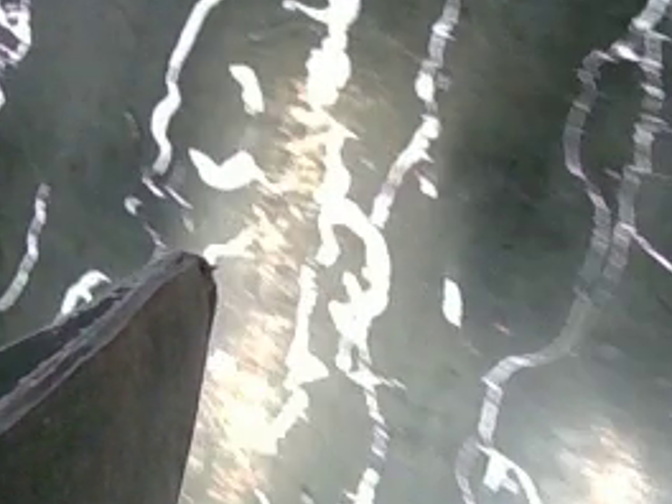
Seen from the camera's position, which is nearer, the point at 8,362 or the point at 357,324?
the point at 8,362

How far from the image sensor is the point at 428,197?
0.756 feet

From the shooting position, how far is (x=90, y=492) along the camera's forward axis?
0.11 meters

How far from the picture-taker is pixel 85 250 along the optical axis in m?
0.26

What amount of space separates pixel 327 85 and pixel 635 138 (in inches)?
2.82

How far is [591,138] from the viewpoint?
0.715 ft

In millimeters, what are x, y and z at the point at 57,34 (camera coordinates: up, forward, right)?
(53, 246, -66)

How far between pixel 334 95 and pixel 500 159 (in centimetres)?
4.1

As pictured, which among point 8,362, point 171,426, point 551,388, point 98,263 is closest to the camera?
point 8,362

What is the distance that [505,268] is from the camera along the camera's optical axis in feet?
0.75

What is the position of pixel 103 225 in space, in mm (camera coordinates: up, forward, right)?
(7, 253, -56)

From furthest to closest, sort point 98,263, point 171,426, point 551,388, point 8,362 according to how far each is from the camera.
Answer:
point 98,263
point 551,388
point 171,426
point 8,362

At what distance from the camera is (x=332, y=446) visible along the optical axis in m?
0.25

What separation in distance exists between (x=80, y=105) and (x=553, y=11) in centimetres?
11.6

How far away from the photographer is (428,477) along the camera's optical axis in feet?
0.80

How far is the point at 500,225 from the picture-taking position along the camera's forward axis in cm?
22.7

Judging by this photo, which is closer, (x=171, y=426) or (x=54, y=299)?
(x=171, y=426)

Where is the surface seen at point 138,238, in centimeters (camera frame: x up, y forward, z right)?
(0.4, 25.2, -4.7)

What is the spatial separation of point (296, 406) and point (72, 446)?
5.83 inches

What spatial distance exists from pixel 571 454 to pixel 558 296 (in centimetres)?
3.8

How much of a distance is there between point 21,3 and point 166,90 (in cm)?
4.2

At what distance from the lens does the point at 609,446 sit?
232mm

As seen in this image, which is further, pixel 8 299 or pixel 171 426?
pixel 8 299
